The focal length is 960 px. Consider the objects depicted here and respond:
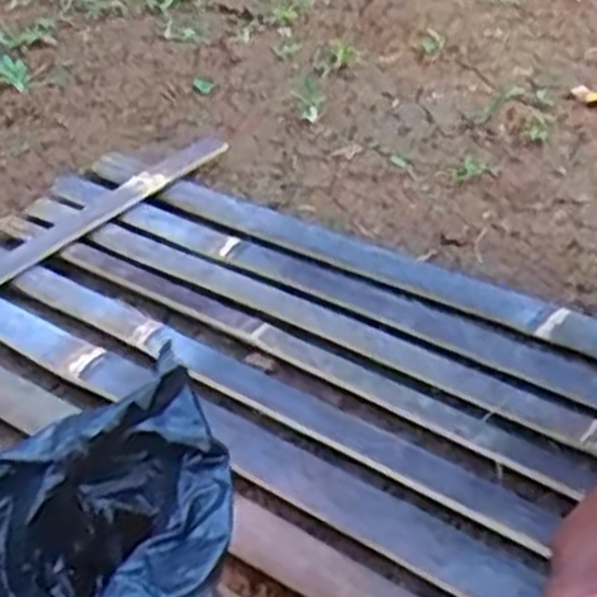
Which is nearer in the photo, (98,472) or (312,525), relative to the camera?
(98,472)

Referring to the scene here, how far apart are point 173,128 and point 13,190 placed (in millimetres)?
168

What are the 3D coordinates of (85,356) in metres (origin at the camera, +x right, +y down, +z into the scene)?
(-0.141, 0.039, 0.625)

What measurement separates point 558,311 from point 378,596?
0.268m

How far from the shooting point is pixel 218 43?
1.066 m

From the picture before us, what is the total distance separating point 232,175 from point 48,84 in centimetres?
27.3

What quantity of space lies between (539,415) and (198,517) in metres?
0.254

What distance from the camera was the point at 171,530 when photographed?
16.15 inches

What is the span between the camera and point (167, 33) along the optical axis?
3.595 feet

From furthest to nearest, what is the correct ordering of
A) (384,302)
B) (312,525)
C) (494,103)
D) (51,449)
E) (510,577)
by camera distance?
(494,103)
(384,302)
(312,525)
(510,577)
(51,449)

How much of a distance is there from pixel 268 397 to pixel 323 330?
0.227 feet

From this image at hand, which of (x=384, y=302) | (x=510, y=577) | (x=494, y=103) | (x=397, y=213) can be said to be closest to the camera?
(x=510, y=577)

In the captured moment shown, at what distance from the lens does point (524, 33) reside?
1.070 metres

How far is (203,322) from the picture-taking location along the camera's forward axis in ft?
2.202

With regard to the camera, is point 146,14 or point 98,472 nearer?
point 98,472

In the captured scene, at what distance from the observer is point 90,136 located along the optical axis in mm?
914

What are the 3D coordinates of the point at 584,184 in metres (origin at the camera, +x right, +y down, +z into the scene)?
(0.236, -0.093, 0.830)

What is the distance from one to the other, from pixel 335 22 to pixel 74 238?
0.499 meters

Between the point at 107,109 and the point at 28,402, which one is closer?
the point at 28,402

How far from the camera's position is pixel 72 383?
0.622 metres

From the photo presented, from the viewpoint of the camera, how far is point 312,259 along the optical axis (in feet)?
2.355

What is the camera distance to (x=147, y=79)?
101.2cm

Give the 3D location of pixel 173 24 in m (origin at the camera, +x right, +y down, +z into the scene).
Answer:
(-0.145, -0.312, 1.113)
